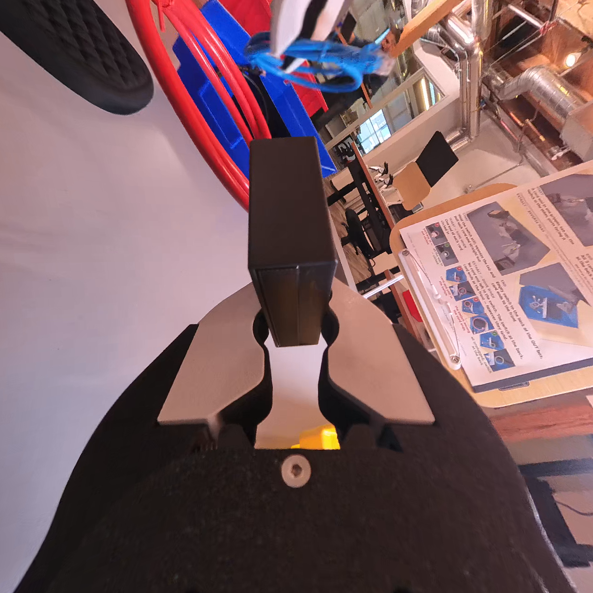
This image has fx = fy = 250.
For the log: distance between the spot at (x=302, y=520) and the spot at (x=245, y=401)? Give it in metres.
0.03 m
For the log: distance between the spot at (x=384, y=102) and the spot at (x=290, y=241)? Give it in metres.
6.45 m
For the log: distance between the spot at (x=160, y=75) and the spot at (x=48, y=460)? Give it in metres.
0.17 m
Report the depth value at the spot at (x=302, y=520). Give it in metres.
0.04 m
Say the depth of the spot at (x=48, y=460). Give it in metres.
0.12 m
